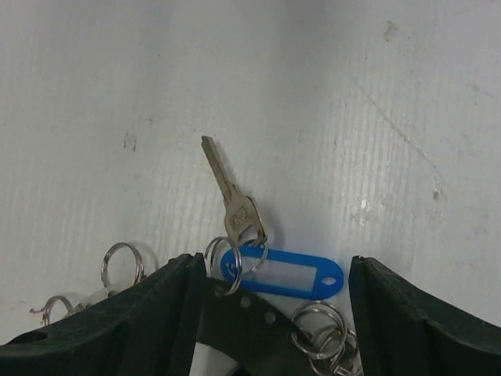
the key at pixel x=243, y=219 L-R distance from jaws ... Left 0.5 inches
range to the blue tag from gripper tips ... 1.1 inches
distance from camera to the key at pixel x=243, y=219 ... 6.6 inches
